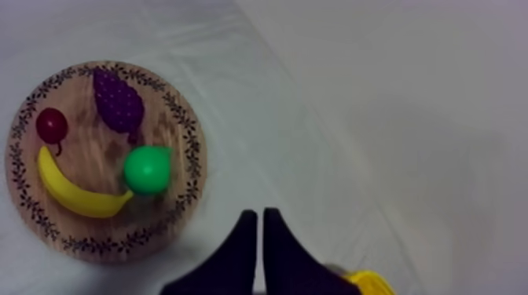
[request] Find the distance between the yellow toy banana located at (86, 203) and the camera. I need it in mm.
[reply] 325
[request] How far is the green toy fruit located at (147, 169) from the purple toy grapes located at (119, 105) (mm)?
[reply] 100
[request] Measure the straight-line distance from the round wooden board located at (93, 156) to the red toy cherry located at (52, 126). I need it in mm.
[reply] 75
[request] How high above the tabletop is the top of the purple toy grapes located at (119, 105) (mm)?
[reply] 48
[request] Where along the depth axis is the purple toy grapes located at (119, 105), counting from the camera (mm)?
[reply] 373
